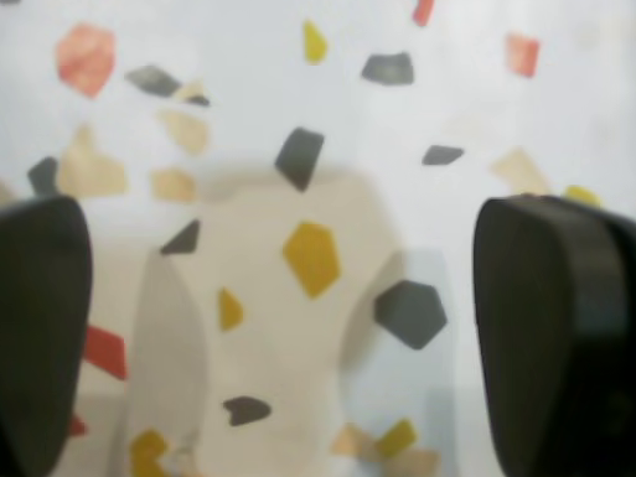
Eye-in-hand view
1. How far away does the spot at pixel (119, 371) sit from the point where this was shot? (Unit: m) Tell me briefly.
Close to 0.138 metres.
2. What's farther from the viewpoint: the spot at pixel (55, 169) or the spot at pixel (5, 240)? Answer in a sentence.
The more distant is the spot at pixel (55, 169).
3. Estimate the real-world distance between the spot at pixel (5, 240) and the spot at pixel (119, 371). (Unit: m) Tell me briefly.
Just about 0.064 metres.
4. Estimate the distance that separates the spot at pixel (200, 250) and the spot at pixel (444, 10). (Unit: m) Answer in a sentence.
I'd say 0.069 metres.
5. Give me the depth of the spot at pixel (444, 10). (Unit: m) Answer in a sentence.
It's roughly 0.139 metres from the lens.
